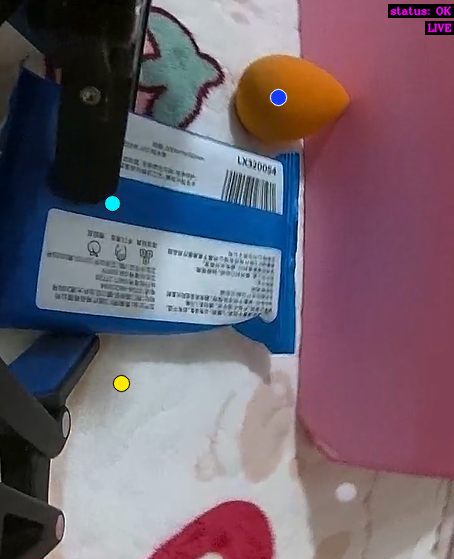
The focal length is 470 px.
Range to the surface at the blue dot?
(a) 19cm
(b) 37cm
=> a
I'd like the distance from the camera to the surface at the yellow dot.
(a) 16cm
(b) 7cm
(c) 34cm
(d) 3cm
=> a
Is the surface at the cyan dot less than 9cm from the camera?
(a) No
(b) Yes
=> a
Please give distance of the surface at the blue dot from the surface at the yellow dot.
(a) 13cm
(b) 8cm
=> a
